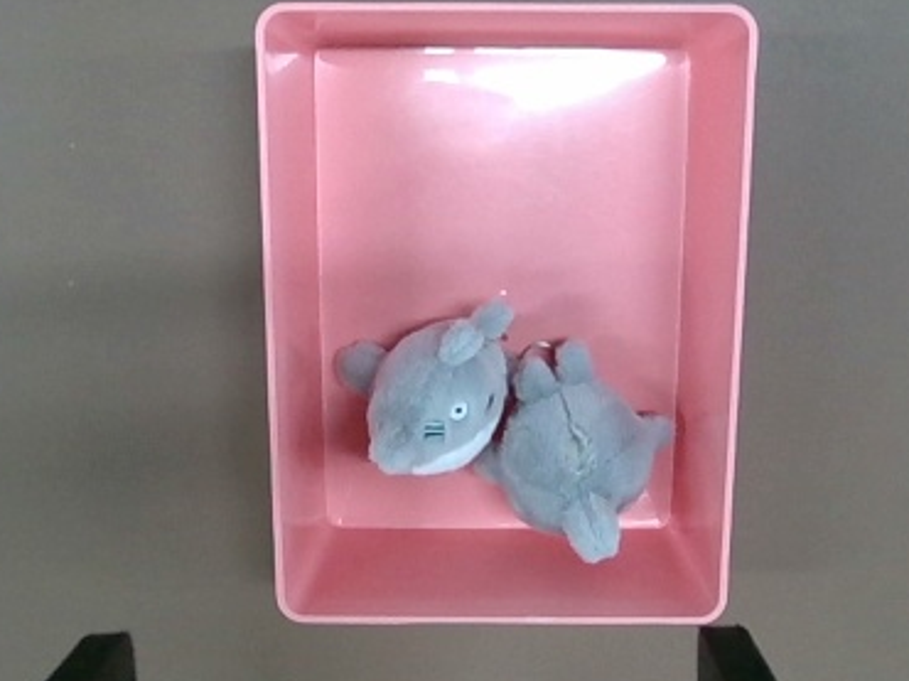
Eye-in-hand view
[INFO] end effector tip to the pink bin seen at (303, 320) distance: 39.5 centimetres
[INFO] end effector tip to the toys distance: 36.7 centimetres
